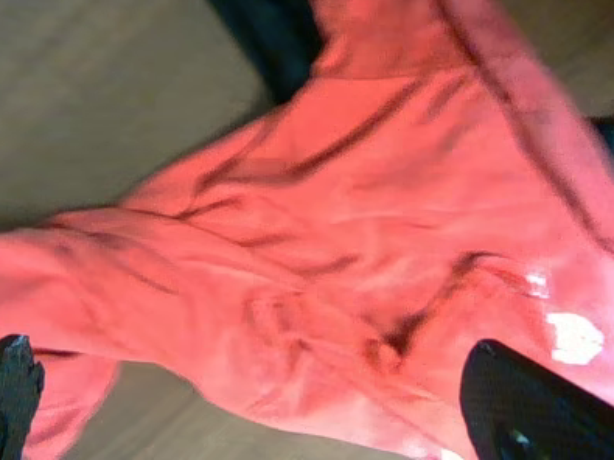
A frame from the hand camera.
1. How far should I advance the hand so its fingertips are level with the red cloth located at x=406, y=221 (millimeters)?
261 mm
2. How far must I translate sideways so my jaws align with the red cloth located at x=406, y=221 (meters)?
0.117 m right
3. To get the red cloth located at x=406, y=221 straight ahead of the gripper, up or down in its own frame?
down
